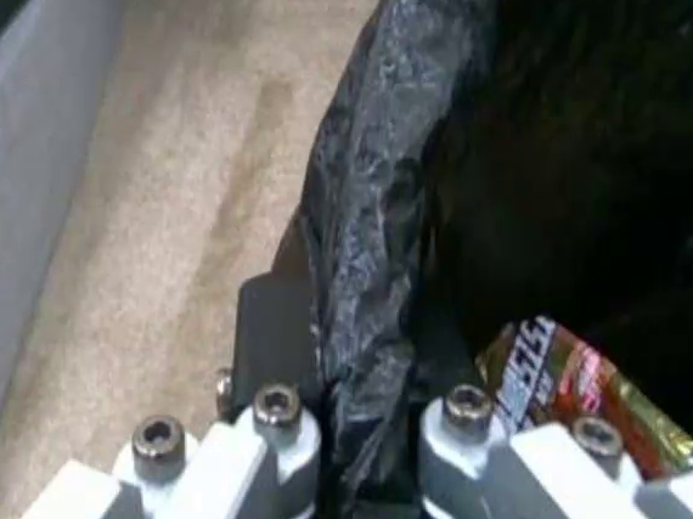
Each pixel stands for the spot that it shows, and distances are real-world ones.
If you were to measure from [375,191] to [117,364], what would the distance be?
1.596 feet

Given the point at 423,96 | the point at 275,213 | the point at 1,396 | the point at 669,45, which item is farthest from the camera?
the point at 275,213

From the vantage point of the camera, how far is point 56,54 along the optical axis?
621mm

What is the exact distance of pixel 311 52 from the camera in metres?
0.804

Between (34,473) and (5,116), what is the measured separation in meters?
0.244

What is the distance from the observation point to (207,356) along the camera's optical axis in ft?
1.735

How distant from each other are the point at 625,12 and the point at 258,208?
1.649 ft

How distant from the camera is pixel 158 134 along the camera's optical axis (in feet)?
2.376

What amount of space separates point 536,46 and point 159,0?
2.881 ft

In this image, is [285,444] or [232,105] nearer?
[285,444]

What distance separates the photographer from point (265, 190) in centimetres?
65.4

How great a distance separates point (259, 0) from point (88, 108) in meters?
0.305

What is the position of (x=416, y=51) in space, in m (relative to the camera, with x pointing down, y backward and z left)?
(-0.028, -0.108, -0.012)

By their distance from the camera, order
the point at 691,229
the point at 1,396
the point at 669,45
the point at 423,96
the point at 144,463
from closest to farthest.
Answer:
the point at 144,463
the point at 423,96
the point at 669,45
the point at 691,229
the point at 1,396

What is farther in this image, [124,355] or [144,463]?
[124,355]

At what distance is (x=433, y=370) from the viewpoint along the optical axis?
0.101m

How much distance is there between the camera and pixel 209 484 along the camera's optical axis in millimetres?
75

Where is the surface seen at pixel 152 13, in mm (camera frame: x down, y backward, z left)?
(-288, -900, 303)

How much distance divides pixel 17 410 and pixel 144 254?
170 mm

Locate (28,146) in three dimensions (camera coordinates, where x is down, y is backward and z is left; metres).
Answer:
(-0.084, -0.553, 0.313)

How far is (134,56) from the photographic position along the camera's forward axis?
2.721ft

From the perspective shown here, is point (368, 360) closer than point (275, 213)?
Yes

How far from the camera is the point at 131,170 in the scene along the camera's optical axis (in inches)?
27.05
